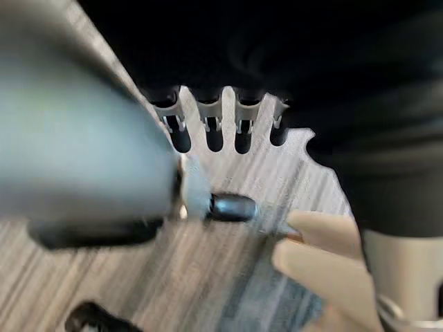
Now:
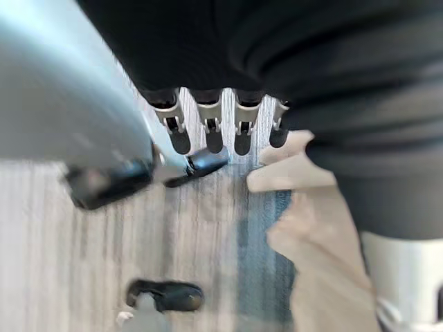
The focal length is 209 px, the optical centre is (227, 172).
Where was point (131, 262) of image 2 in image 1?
[98, 281]
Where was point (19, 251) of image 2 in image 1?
out of view
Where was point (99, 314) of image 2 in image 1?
[36, 326]
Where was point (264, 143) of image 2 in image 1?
[295, 205]
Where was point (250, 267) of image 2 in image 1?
out of view
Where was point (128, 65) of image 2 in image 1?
on the gripper
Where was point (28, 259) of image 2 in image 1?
out of view
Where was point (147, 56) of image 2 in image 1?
on the gripper
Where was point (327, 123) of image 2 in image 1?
on the gripper
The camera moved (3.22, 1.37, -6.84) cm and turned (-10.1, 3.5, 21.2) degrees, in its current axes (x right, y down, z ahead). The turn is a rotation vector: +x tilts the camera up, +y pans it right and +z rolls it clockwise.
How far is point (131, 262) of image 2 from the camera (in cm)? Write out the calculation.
In image 1: (98, 281)
Lens distortion: small
With the camera's turn undone = (98, 281) rotated by (10.1, -3.5, -21.2) degrees = (132, 279)
Shift in y = 279 − 262 = 17 px
Pixels from centre = 279 − 172 = 107 px
Depth = (focal length × move down − pixels from centre × move ahead) ÷ shift = (209 × 1.37 − 107 × (-6.84)) ÷ 17 = (286.33 − (-731.88)) ÷ 17 = 1018.21 ÷ 17 = 59.9 cm
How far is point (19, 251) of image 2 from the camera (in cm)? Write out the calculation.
In image 1: out of view, so can't triangulate
Depth by eye ≈ 57.8 cm
